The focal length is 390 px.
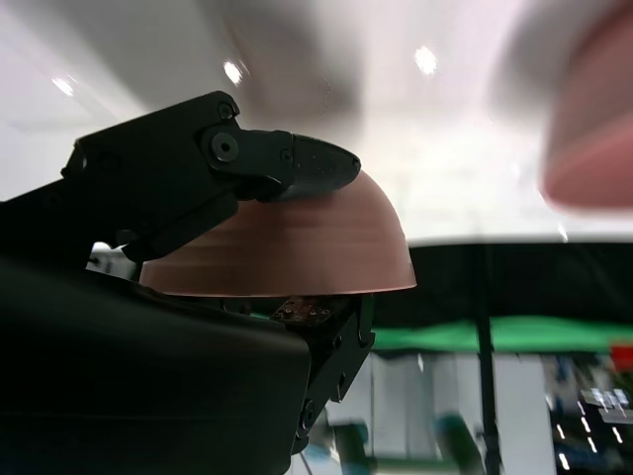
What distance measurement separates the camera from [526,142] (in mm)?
250

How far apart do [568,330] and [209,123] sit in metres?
0.81

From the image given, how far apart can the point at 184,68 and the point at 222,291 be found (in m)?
0.13

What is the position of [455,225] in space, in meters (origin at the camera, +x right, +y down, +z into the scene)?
(0.147, -0.017, 0.421)

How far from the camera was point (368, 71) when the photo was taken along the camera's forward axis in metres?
0.19

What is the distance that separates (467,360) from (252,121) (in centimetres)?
157.8

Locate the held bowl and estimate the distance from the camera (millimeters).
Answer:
[298, 247], 117 millimeters

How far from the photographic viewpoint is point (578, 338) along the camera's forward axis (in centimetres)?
71.0

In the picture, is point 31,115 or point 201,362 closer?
point 201,362

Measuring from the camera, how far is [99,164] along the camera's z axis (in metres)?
0.07

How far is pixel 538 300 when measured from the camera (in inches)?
29.22

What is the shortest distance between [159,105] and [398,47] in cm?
13.2

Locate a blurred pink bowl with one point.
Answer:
(587, 130)

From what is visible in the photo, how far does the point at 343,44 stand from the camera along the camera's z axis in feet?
0.56

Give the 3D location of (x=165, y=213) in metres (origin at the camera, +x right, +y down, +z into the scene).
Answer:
(-0.029, -0.005, 0.074)

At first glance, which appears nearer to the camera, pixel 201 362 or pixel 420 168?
pixel 201 362

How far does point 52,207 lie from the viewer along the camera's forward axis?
6.1 centimetres

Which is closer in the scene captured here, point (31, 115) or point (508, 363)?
point (31, 115)

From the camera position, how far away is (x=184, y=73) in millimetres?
191
